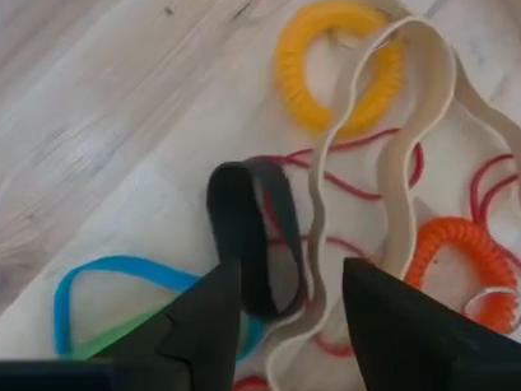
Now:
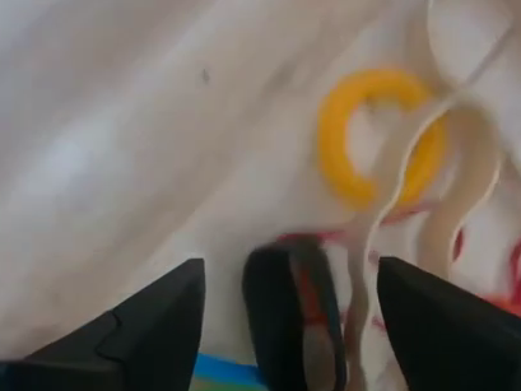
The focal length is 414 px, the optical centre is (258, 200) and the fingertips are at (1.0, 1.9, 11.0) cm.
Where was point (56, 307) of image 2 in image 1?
[35, 229]
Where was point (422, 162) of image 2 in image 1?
[379, 90]
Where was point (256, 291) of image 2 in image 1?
[220, 207]
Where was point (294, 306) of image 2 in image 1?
[258, 225]
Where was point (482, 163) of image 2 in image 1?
[440, 91]
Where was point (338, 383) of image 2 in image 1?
[300, 290]
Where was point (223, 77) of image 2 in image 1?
[185, 13]
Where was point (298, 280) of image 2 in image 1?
[260, 199]
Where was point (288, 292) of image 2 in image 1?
[252, 211]
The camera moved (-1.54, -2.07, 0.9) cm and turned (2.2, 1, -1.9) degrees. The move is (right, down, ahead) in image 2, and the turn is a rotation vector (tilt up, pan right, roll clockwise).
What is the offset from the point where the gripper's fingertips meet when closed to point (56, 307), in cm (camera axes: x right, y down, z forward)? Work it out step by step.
In image 1: (35, 229)
Lens distortion: small
With the camera's turn undone = (35, 229) rotated by (-2.2, -1, 1.9) degrees = (24, 238)
Shift in y = 238 − 307 = -69 px
Pixels from centre = 238 − 200 = 38 px
Depth = (focal length × move down − pixels from centre × move ahead) ÷ shift = (414 × (-2.07) − 38 × 0.9) ÷ (-69) = (-856.98 − 34.2) ÷ (-69) = -891.18 ÷ (-69) = 12.9 cm
Right of the camera = (x − centre x) × depth ÷ focal length = (56 − 258) × 12.9 ÷ 414 = -6.3 cm
Down from the camera = (y − centre y) × depth ÷ focal length = (307 − 200) × 12.9 ÷ 414 = 3.3 cm
Offset = (right, down, depth) − fingertips = (-6.3, 3.3, 12.9) − (1.0, 1.9, 11.0) = (-7.3, 1.4, 1.9) cm
Is that point where the fingertips would close? no
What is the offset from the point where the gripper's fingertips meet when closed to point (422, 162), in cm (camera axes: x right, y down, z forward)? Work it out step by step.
In image 1: (379, 90)
Lens distortion: small
With the camera's turn undone = (379, 90) rotated by (-2.2, -1, 1.9) degrees = (373, 111)
Shift in y = 111 − 162 = -51 px
Pixels from centre = 111 − 200 = -89 px
Depth = (focal length × move down − pixels from centre × move ahead) ÷ shift = (414 × (-2.07) − (-89) × 0.9) ÷ (-51) = (-856.98 − (-80.1)) ÷ (-51) = -776.88 ÷ (-51) = 15.2 cm
Right of the camera = (x − centre x) × depth ÷ focal length = (422 − 258) × 15.2 ÷ 414 = 6.0 cm
Down from the camera = (y − centre y) × depth ÷ focal length = (162 − 200) × 15.2 ÷ 414 = -1.4 cm
Offset = (right, down, depth) − fingertips = (6.0, -1.4, 15.2) − (1.0, 1.9, 11.0) = (5.0, -3.3, 4.2) cm
Is that point where the fingertips would close? no
